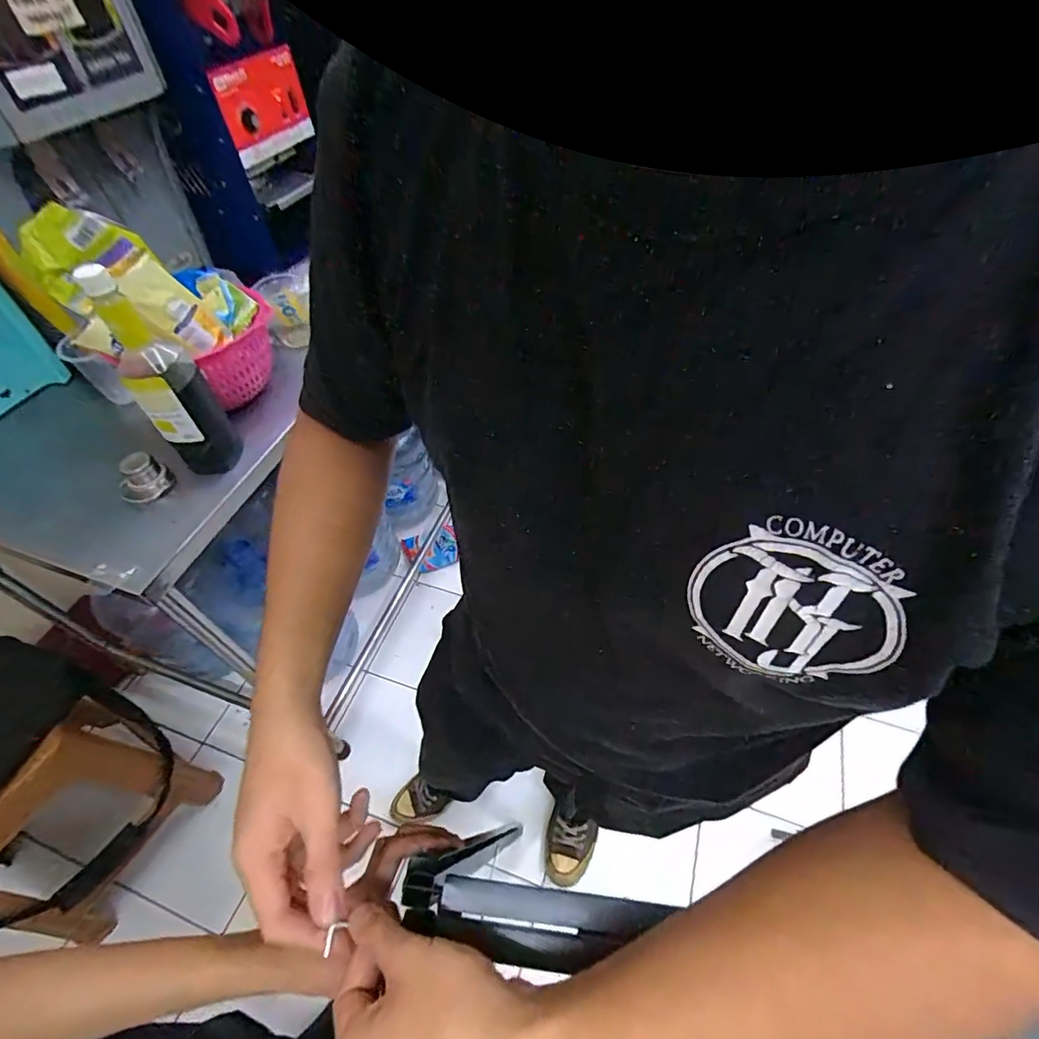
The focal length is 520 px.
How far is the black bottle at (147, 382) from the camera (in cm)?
62.6
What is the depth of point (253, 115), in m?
0.84
